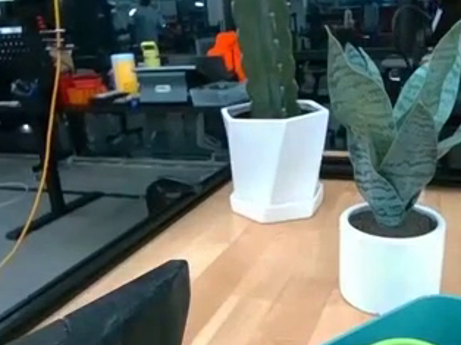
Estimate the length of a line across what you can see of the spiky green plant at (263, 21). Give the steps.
Actual size ≈ 6.4 cm
Opposite edges: (237, 26), (288, 18)
Size in pixels = √((288 − 237)² + (26 − 18)²) = 52 px
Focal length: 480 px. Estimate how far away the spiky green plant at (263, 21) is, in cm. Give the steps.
Distance = focal length × actual size / size in pixels = 480 × 6.4 / 52 = 59.1 cm
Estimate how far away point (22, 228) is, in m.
3.072
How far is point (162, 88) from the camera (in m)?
2.315
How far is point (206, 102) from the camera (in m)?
2.222
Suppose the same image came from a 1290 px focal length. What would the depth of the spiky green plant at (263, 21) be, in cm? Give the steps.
Distance = focal length × actual size / size in pixels = 1290 × 6.4 / 52 = 158.8 cm
